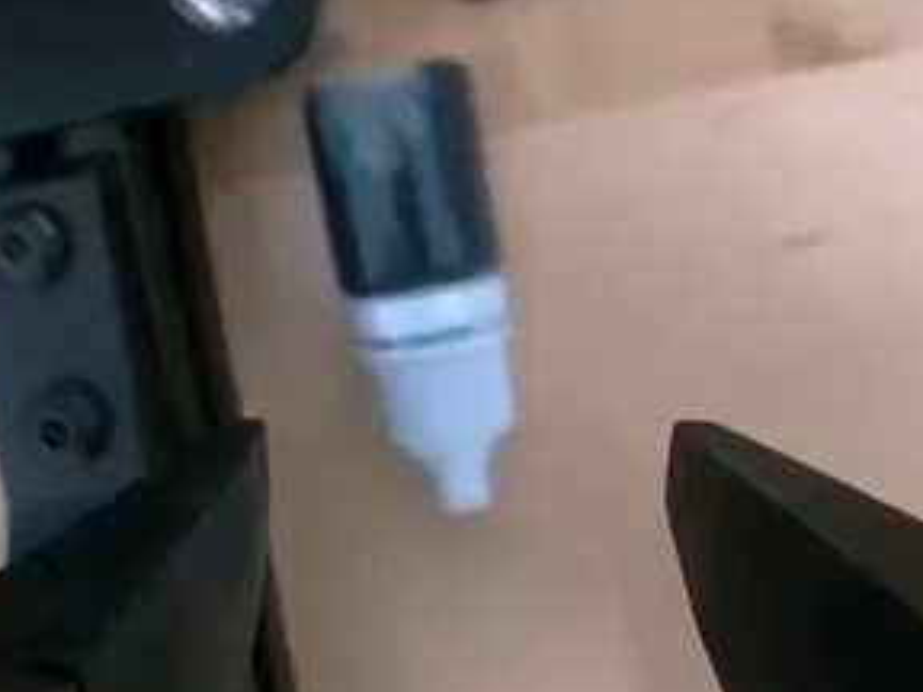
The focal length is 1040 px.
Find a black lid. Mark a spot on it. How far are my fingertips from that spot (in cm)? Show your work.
Where the fingertips would meet: at (476, 476), depth ≈ 11.0 cm
Black lid: at (395, 142), depth ≈ 11.2 cm
Forward = object depth − fingertip depth = 11.2 − 11.0 = 0.2 cm
Right of the fingertips ≈ -0.8 cm
Down from the fingertips ≈ -3.5 cm
Straight-line distance = √(forward² + right² + down²) = √(0.2² + (-0.8)² + (-3.5)²) = 3.6 cm
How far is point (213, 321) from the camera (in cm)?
12.8
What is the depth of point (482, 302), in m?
0.115
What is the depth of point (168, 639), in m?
0.073
